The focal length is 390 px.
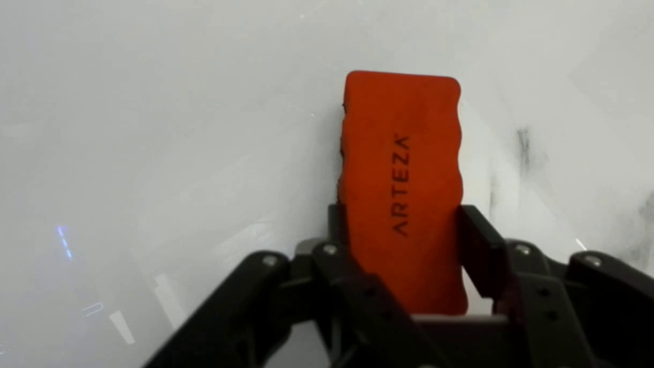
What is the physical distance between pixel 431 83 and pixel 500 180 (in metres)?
0.071

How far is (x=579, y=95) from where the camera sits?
0.744ft

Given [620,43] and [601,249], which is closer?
[601,249]

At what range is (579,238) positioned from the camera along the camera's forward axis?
20.3cm

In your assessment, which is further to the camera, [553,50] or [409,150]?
[553,50]

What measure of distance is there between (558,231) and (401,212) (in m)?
0.099

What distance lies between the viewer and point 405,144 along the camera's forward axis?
169 millimetres

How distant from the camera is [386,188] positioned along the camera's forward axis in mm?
164

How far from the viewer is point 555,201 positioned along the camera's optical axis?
20.8 cm

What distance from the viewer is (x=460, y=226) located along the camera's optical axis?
0.159 metres

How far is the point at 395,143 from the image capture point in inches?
6.66

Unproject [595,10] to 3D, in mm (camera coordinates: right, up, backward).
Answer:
(164, 106, -239)

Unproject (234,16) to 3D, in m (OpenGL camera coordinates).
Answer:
(-0.054, 0.098, -0.231)

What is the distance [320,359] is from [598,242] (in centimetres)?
15.4

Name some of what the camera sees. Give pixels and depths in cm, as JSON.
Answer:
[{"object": "orange eraser", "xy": [403, 168], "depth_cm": 16.7}]

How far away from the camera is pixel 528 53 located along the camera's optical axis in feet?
0.754

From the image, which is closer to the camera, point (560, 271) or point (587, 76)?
point (560, 271)

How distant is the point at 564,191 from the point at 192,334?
0.660 feet
